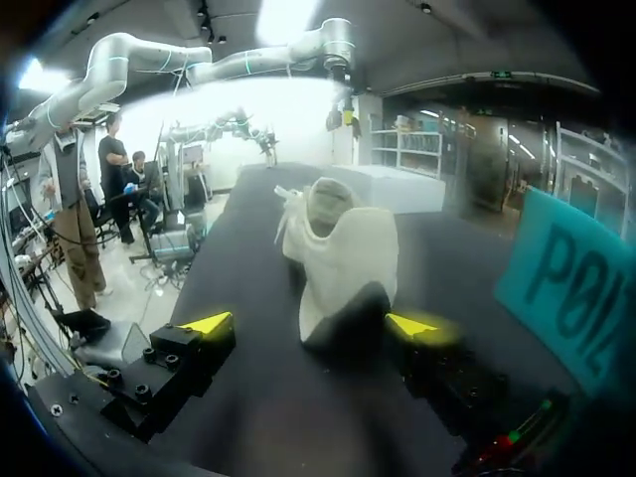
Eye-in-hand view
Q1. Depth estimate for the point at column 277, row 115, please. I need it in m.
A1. The depth is 3.844 m.

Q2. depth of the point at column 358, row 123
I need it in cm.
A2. Approximately 431.6 cm.

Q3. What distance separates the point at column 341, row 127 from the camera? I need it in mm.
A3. I'd say 4324 mm.

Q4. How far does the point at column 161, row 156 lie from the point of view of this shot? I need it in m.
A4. Its depth is about 1.559 m.

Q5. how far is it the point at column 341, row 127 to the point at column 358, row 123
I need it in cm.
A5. Just about 43.7 cm.

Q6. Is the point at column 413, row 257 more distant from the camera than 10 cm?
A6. Yep

